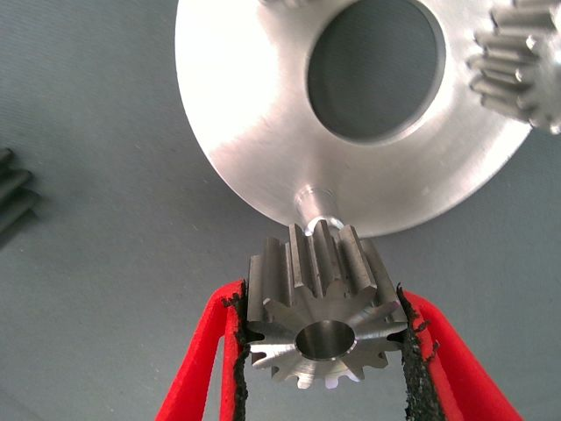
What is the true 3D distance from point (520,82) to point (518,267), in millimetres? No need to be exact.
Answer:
122 mm
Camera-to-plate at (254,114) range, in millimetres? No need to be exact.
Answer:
127 mm
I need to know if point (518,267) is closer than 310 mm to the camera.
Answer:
Yes
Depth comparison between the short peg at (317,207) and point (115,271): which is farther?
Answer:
Point (115,271)
